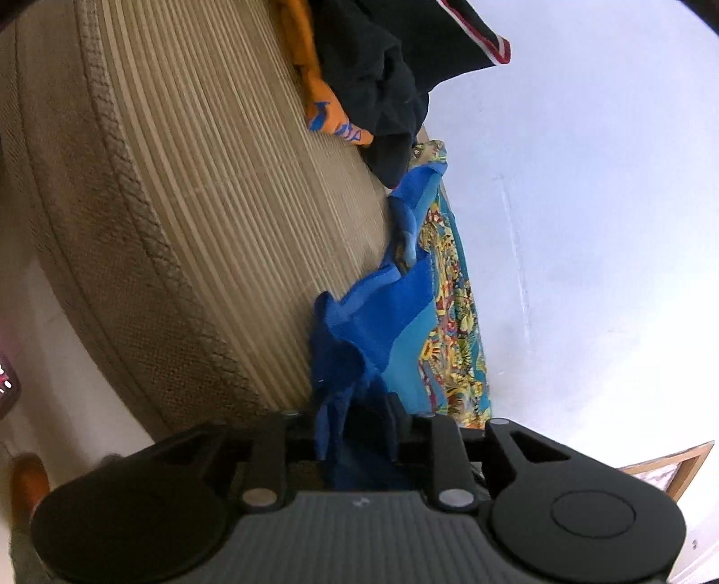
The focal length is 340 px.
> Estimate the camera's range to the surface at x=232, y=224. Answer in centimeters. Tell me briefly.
From the viewpoint of this photo, the surface at x=232, y=224 is 13.3 cm away.
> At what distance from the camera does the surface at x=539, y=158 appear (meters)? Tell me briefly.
The depth of the surface at x=539, y=158 is 0.700 m.
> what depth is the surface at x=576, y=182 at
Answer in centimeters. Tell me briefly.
The range from the camera to the surface at x=576, y=182 is 69.5 cm.
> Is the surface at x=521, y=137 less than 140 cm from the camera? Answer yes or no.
yes
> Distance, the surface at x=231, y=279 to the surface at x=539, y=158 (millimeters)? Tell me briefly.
The surface at x=231, y=279 and the surface at x=539, y=158 sit about 836 mm from each other.
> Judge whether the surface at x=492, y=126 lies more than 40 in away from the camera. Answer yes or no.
no
